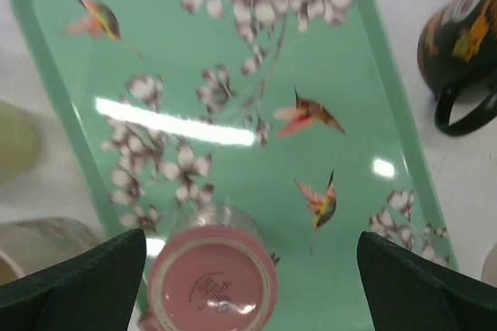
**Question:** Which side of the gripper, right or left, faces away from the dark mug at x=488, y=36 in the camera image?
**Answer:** left

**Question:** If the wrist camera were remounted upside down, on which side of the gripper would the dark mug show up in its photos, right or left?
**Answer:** left

